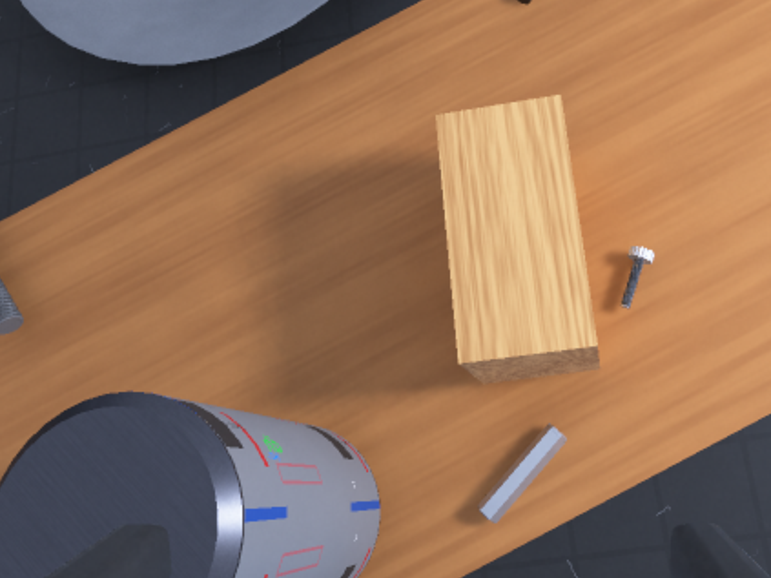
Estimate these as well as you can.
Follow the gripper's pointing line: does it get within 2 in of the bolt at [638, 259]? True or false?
false
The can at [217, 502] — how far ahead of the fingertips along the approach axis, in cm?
approximately 8.0 cm
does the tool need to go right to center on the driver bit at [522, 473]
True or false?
true
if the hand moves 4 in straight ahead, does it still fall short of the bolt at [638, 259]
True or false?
true
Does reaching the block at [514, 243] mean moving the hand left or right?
right
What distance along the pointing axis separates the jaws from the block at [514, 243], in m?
approximately 0.172 m
